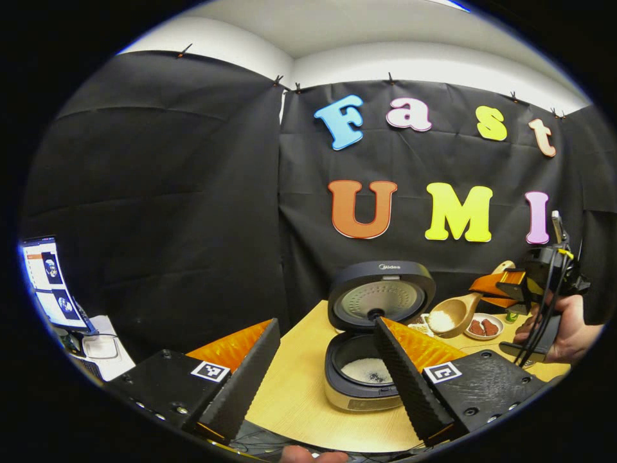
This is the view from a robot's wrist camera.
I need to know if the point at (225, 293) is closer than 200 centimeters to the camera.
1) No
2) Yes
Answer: 2
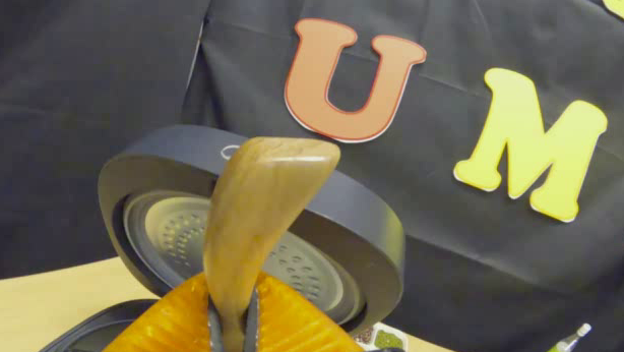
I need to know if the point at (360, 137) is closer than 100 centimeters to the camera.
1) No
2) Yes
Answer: 2
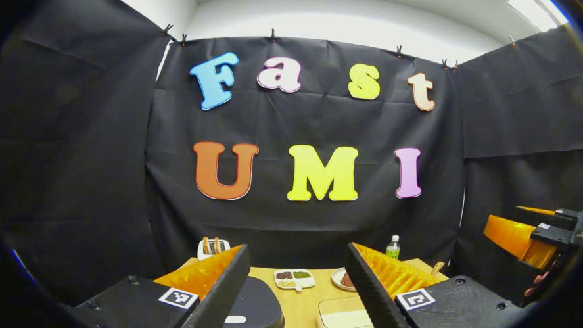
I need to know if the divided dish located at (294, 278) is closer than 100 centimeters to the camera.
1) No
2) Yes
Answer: 2
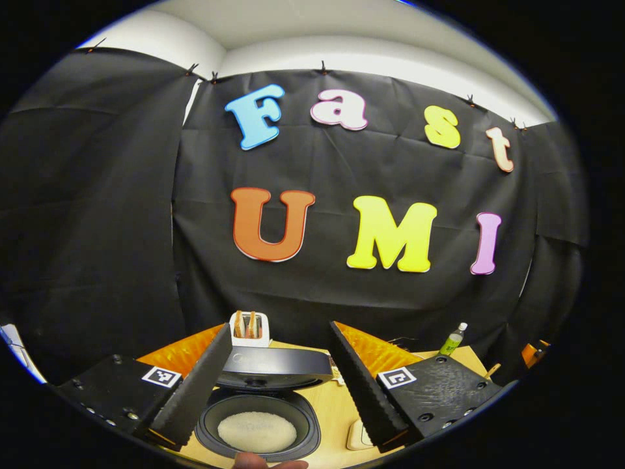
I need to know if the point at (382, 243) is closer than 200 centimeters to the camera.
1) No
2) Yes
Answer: 2
